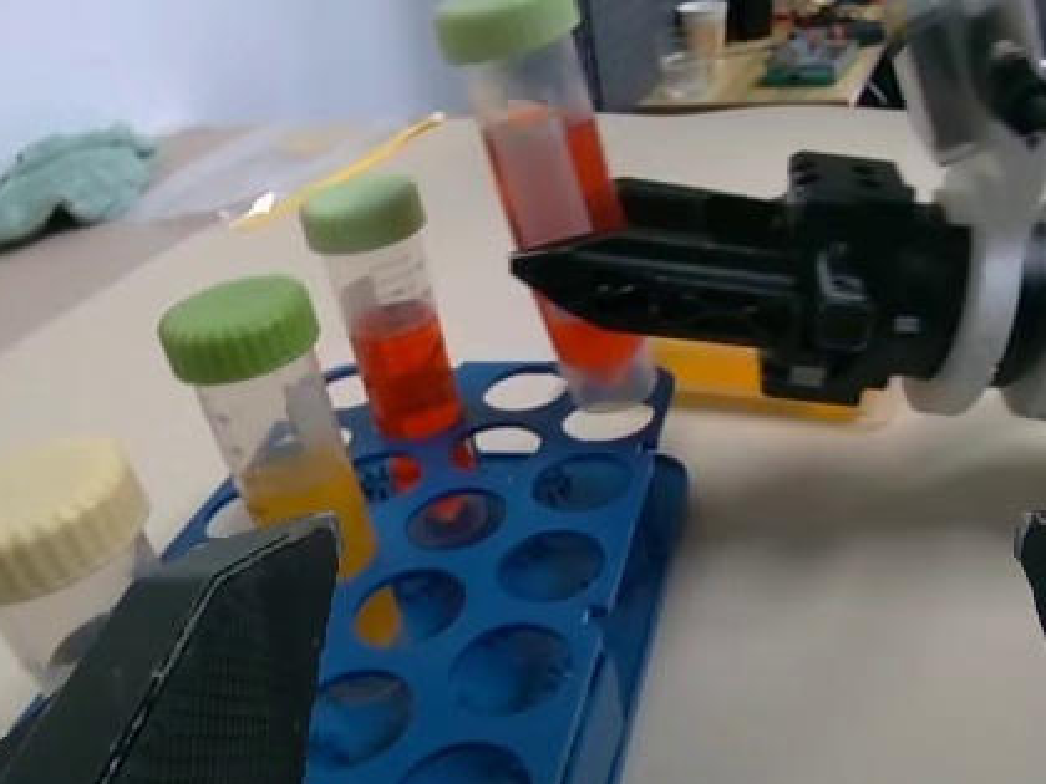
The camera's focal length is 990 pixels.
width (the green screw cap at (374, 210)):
3 cm
